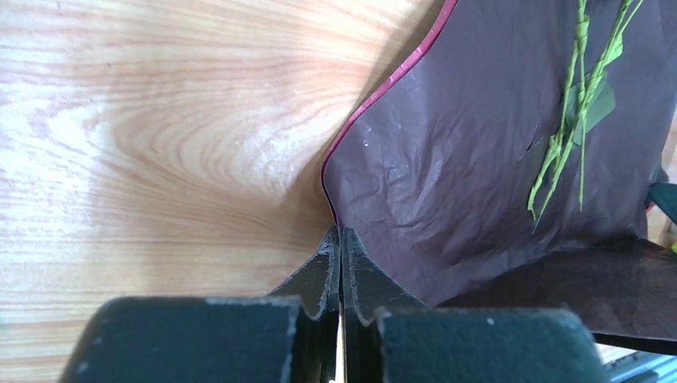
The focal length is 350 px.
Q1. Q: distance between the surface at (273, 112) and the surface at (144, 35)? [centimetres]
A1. It comes to 5 centimetres.

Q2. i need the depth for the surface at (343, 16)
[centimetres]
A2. Looks like 13 centimetres.

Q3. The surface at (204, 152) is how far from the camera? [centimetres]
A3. Its depth is about 12 centimetres.

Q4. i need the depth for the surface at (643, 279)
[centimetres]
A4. 22 centimetres, roughly.

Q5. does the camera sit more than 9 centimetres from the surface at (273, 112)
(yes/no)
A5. yes

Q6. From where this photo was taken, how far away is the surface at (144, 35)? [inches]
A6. It's about 4 inches away.

